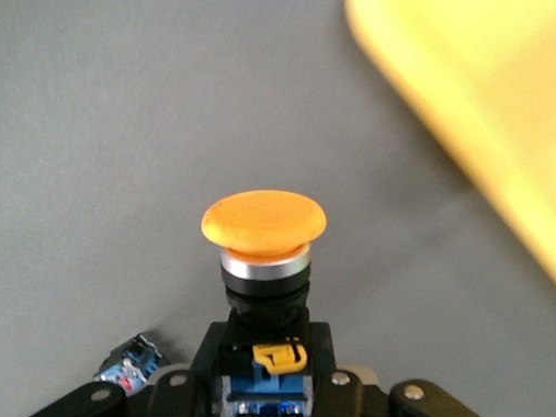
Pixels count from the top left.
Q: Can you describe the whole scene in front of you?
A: A push button with a rounded orange cap, a silver ring and a black body stands out near the middle, with a yellow lever and blue parts below it. Black pieces with screws run along the bottom edge, and a large, blurry yellow object with a rounded corner fills the top right. Behind everything is a plain grey surface.
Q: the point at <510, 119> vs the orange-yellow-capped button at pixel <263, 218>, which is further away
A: The point at <510, 119>.
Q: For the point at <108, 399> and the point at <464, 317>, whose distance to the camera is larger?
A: The point at <464, 317>.
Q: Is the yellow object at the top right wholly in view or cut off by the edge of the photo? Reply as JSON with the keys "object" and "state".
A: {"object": "yellow object at the top right", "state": "cut off"}
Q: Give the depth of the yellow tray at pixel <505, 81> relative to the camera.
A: Around 226 millimetres.
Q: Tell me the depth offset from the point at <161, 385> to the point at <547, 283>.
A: Around 162 millimetres.
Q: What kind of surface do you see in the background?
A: The background is a plain, smooth grey surface.
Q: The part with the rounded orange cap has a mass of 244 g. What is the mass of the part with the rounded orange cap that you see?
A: The part with the rounded orange cap has a mass of 244 g.
